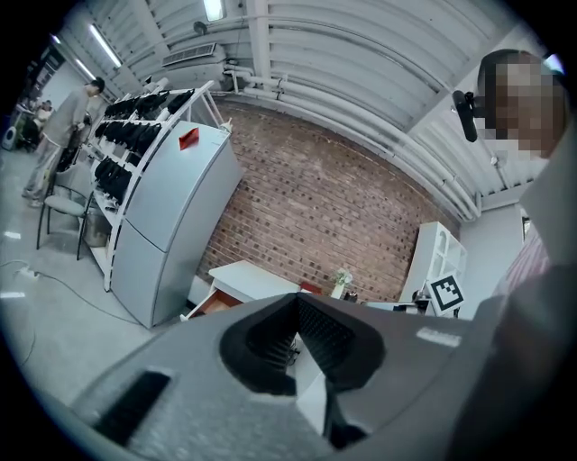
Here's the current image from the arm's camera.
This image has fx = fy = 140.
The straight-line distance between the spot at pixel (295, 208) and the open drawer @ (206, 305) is 1.07 m.
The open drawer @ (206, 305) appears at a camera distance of 0.63 m.
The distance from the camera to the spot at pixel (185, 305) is 1.06 m.
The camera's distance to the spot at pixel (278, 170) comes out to 1.37 m.
